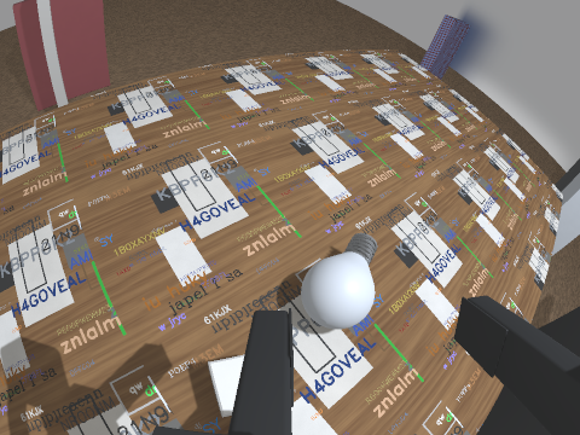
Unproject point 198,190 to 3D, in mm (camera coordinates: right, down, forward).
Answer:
(-94, -28, 302)

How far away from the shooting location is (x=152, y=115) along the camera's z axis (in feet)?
1.17

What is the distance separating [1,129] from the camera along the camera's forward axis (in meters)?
1.21

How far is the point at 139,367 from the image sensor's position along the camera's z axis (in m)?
0.19

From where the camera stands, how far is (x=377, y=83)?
56.4 cm

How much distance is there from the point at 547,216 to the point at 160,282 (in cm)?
67.6

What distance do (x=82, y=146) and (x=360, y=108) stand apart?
42.1 cm

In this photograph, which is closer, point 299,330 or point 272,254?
point 299,330

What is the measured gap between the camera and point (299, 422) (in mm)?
195

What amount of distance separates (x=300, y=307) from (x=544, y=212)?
1.838 feet

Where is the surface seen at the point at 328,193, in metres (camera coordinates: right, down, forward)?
(0.043, -0.027, 0.341)

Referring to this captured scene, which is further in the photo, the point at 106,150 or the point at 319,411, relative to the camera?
the point at 106,150

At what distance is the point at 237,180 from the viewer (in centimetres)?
32.1

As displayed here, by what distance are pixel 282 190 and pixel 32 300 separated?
0.901ft

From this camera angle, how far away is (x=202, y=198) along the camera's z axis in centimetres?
29.7

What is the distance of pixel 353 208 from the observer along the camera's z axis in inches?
13.27

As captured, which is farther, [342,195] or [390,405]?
[342,195]

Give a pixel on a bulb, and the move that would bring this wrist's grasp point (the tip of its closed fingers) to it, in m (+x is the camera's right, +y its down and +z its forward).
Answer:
(341,285), offset (0.002, 0.007, 0.103)
